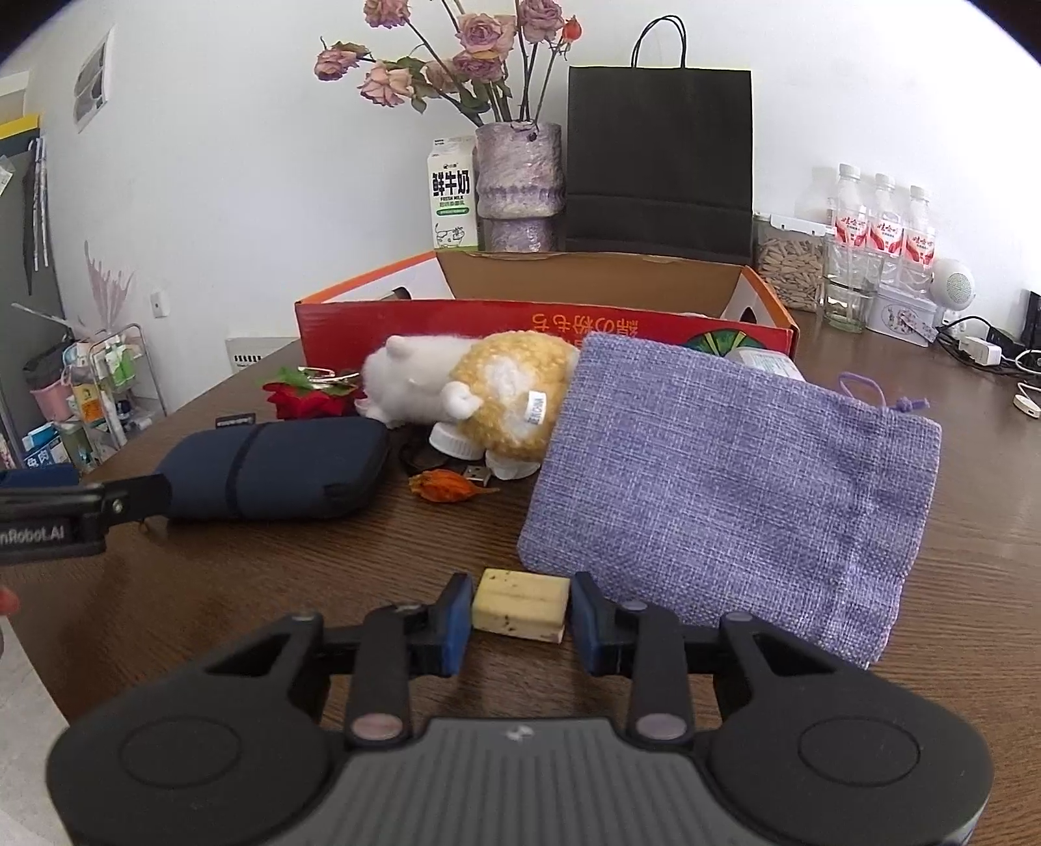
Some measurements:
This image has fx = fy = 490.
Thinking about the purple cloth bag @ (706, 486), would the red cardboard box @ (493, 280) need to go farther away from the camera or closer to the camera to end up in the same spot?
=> closer
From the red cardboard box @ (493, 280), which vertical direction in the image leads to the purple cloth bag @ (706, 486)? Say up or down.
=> down
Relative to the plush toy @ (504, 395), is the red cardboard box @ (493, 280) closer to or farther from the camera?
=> farther
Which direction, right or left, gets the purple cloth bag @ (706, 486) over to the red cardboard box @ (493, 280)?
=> left
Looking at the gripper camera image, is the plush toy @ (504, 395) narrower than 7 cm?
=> yep
